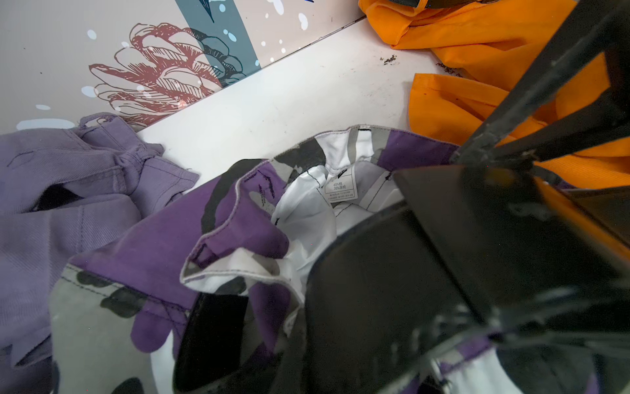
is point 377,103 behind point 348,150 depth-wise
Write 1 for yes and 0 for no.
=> 1
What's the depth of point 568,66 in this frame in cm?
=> around 7.6 cm
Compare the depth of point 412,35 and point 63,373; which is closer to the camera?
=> point 63,373
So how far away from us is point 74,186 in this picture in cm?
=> around 24.4 cm
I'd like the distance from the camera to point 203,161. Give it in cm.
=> around 33.0 cm
